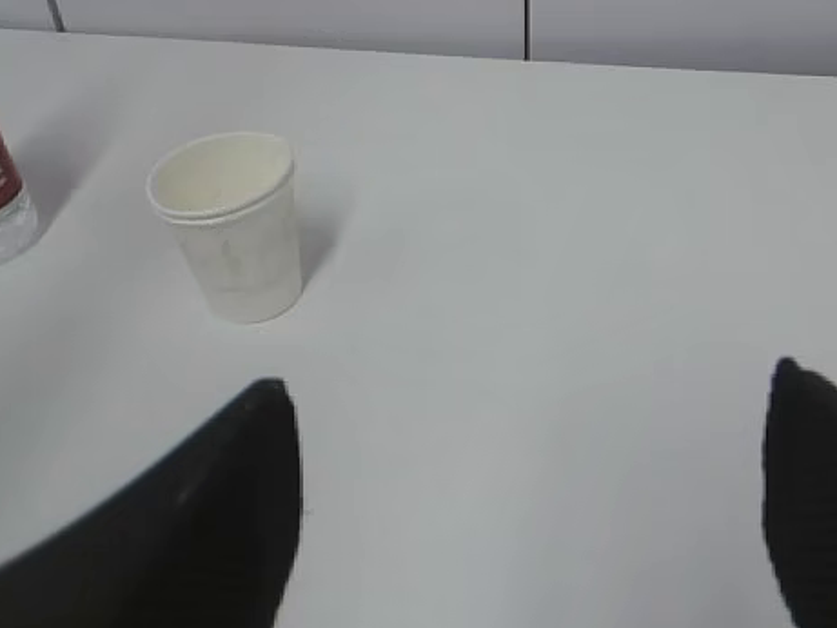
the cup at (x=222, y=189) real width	0.064 metres
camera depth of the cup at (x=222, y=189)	0.503 metres
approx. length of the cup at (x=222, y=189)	0.104 metres
